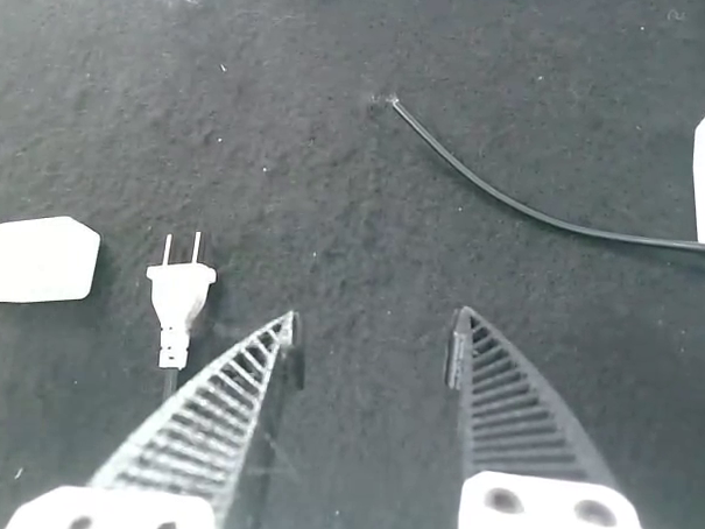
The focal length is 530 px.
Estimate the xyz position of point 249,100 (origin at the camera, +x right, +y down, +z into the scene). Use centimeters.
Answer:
(-4.6, -7.4, 23.9)

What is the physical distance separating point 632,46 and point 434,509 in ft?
0.62

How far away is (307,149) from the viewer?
0.22 m

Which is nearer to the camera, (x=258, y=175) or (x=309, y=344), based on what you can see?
(x=309, y=344)

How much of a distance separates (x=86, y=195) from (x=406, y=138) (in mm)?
145

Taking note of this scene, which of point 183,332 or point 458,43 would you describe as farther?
point 458,43

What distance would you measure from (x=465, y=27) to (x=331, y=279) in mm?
126

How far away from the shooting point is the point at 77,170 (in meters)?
0.25

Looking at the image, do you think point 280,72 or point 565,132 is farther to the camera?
point 280,72

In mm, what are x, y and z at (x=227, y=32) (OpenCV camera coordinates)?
(-61, -113, 257)

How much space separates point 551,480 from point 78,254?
192mm

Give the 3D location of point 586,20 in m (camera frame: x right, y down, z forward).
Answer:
(0.096, -0.101, 0.218)

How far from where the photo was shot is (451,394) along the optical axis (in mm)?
175

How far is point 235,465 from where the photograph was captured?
87 mm

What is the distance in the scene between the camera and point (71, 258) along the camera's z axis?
20.6 cm

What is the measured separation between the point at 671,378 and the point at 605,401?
21 mm

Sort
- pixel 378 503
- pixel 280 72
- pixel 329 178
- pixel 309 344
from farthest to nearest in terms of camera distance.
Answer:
pixel 280 72
pixel 329 178
pixel 309 344
pixel 378 503

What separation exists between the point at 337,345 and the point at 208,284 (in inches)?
2.31

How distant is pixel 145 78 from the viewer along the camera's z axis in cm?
25.8

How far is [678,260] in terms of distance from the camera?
178mm

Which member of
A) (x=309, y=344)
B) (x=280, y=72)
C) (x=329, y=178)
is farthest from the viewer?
(x=280, y=72)

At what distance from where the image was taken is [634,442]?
16.0 cm

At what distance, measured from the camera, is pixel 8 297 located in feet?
0.71
